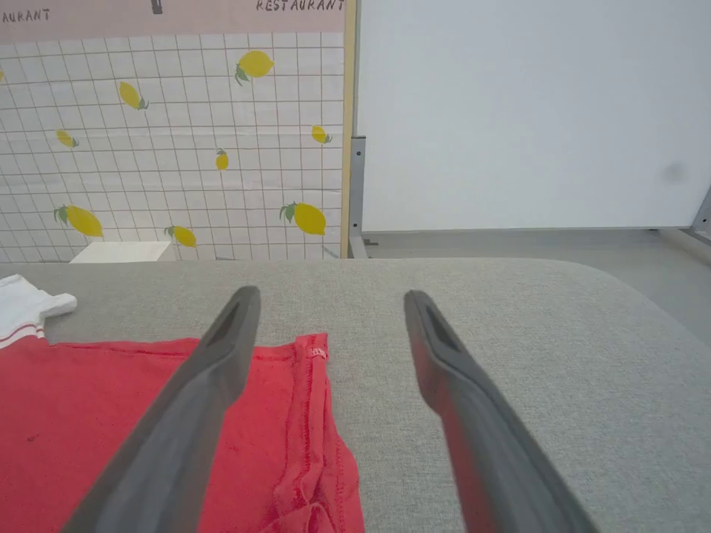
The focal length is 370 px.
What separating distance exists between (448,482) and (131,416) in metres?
0.215

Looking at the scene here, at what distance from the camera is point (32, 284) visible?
378 millimetres

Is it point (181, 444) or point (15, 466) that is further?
point (15, 466)

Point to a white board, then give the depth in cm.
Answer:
(548,111), 104.7 cm

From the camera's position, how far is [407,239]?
4.152ft

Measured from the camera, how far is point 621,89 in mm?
1031

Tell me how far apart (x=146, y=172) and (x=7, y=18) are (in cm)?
39.9

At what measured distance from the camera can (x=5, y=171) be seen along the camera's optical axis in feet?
2.647

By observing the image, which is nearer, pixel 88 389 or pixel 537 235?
pixel 88 389

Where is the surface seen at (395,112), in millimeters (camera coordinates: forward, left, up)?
(1009, -108, 417)

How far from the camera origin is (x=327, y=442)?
232mm

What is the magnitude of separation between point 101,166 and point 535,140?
1.156 m

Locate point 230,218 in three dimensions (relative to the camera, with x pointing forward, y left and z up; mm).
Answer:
(930, 322, 126)

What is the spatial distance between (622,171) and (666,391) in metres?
1.087

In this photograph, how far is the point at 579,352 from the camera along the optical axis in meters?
0.337

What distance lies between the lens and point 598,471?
0.795 feet

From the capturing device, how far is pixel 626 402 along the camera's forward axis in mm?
293

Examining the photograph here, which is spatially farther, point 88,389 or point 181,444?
point 88,389
